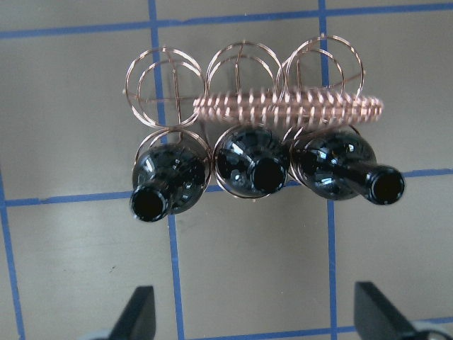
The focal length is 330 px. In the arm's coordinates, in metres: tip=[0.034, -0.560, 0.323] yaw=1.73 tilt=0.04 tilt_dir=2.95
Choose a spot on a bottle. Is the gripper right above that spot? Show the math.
Bottle: at (334, 162)
Spot straight below the gripper: (233, 197)
Gap right in the picture ≈ 0.091 m
Gap up in the picture ≈ 0.056 m
Picture right, in the arm's axes = (cos(yaw), sin(yaw)) = (cos(1.73), sin(1.73)) = (-0.159, 0.987)
Picture up, in the arm's axes = (-sin(yaw), cos(yaw)) = (-0.987, -0.159)
Move = gap right × picture right + gap up × picture up = 0.091 × (-0.159, 0.987) + 0.056 × (-0.987, -0.159) = (-0.070, 0.081) m
Goal = tip + move = (0.034, -0.560) + (-0.070, 0.081) = (-0.036, -0.479) m
Length of the move = √((-0.070)² + 0.081²) = 0.107 m
Lined up (within 0.02 m)? 0.107 ≥ 0.02, so no
